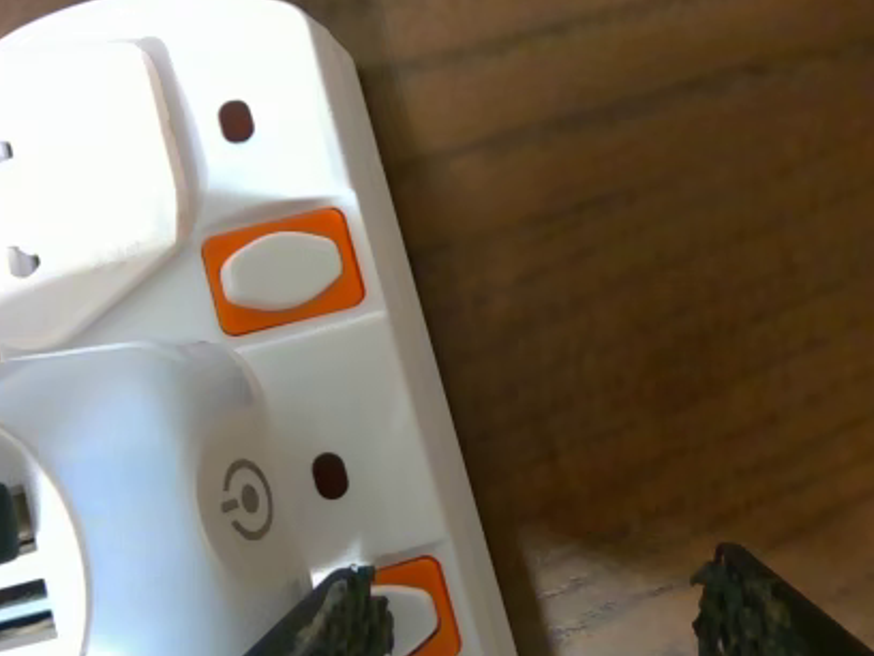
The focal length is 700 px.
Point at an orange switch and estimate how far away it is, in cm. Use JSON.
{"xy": [416, 614], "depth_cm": 10.2}
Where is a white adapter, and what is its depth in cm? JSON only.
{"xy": [31, 492], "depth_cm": 7.1}
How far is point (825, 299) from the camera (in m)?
0.110
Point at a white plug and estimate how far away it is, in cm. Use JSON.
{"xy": [48, 187], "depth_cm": 10.5}
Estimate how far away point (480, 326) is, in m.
0.122
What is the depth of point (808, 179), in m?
0.111
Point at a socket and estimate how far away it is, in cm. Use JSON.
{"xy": [155, 412], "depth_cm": 7.5}
